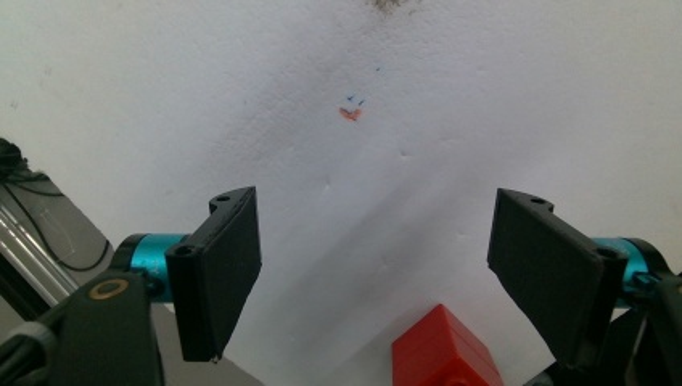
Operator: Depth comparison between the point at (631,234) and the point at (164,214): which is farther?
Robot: The point at (164,214)
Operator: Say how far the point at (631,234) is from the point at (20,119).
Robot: 0.29 meters
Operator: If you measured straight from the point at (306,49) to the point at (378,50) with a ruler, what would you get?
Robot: 0.03 meters
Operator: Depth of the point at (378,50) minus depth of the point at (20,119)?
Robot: -0.03 meters
